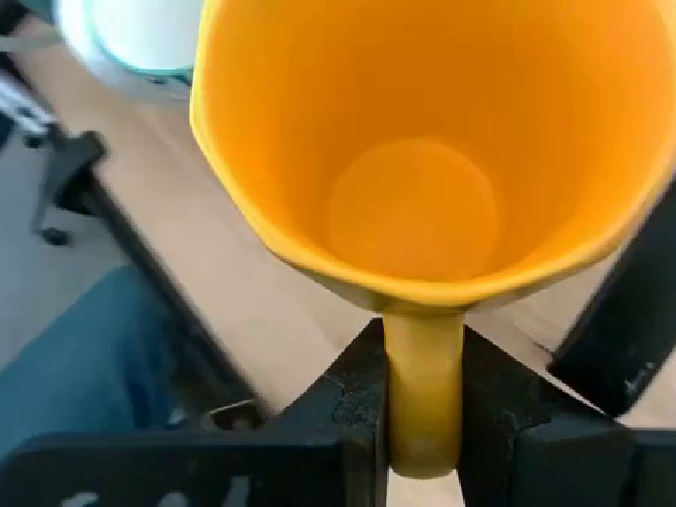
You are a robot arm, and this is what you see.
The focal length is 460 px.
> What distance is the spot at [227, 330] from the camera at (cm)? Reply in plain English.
Depth: 29.3 cm.
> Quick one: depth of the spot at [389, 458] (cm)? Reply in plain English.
Its depth is about 8.6 cm.
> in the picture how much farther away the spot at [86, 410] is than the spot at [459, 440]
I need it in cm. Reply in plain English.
That's about 33.7 cm.
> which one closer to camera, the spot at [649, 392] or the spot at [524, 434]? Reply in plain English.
Looks like the spot at [524, 434].
